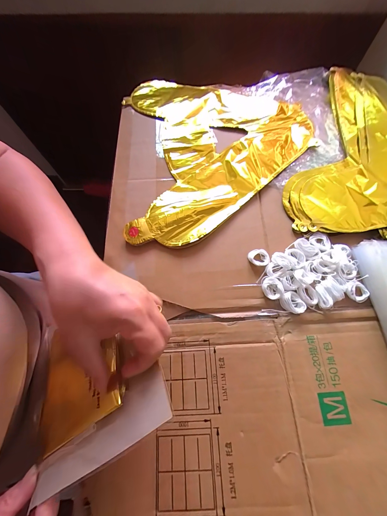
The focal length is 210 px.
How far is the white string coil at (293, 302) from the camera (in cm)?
29.3
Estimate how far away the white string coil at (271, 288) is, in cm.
29.9
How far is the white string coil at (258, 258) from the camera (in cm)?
31.6
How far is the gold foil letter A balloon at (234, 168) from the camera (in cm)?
39.5
